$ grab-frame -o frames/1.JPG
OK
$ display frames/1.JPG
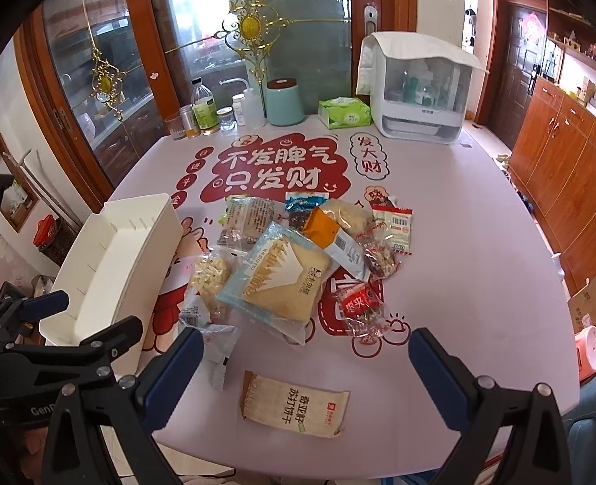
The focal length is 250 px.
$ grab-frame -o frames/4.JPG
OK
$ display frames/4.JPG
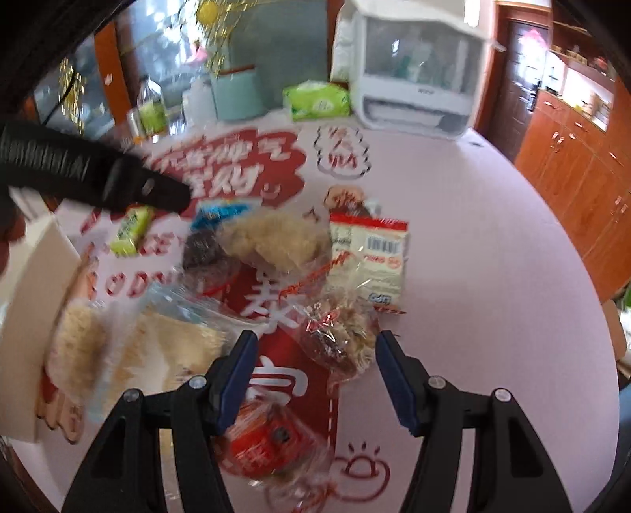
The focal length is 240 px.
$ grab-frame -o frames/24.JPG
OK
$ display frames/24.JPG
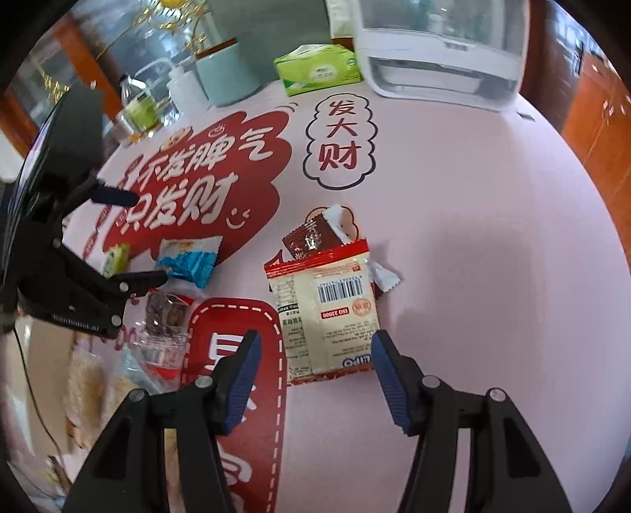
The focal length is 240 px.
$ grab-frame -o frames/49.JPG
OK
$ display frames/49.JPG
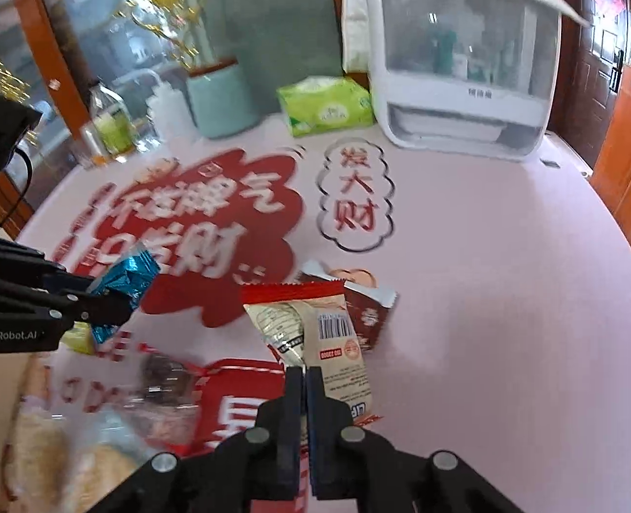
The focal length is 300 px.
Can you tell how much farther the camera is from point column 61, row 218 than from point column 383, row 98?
roughly 3.5 in
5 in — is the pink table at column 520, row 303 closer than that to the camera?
no
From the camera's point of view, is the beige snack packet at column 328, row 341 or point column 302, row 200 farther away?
point column 302, row 200
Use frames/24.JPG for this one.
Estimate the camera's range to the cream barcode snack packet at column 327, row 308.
roughly 5.5 in
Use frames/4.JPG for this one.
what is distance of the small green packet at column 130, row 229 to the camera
roughly 9.0 in
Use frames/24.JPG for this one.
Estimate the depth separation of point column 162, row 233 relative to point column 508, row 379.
roughly 4.9 in
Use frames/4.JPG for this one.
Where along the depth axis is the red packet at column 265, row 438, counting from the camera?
roughly 4.1 in
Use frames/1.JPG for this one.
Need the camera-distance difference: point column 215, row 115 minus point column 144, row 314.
roughly 14.4 in
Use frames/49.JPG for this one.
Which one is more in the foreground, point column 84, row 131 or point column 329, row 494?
point column 329, row 494
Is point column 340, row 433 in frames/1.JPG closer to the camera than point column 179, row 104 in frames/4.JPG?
yes
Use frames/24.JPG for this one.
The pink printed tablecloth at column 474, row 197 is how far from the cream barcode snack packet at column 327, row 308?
roughly 6.7 in
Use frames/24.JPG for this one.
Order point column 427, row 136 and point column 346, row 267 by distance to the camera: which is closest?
point column 346, row 267
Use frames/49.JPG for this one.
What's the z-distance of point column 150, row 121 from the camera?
roughly 19.2 in
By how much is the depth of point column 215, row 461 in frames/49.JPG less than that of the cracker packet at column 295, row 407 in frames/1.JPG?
6.8 in
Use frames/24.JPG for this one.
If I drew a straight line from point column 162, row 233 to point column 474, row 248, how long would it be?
roughly 12.5 in
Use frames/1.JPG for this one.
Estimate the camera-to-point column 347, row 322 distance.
roughly 12.0 in
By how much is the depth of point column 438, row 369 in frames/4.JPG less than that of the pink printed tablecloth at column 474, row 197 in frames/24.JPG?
1.1 in
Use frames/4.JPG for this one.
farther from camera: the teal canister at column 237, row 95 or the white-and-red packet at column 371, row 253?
the teal canister
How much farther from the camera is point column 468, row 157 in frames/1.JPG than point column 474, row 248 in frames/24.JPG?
14.5 in
